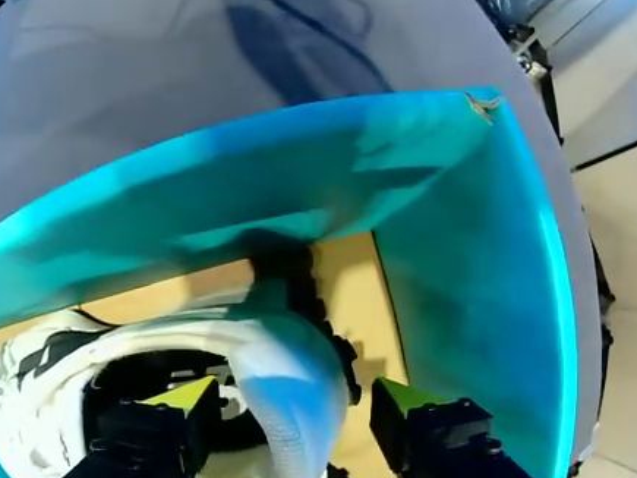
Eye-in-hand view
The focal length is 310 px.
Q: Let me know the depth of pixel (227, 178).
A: 6.9 cm
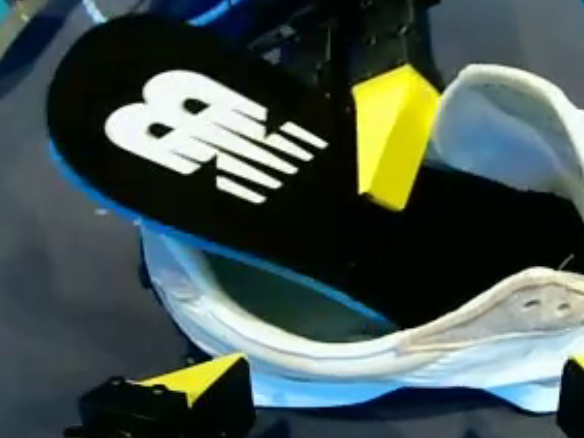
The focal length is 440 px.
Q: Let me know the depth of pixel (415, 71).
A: 12.1 cm
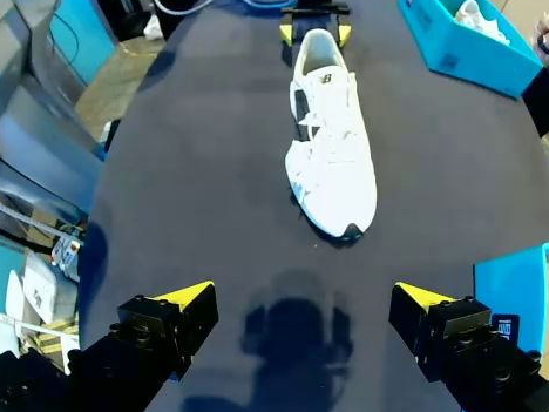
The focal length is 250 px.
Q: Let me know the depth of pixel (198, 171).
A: 36.3 cm
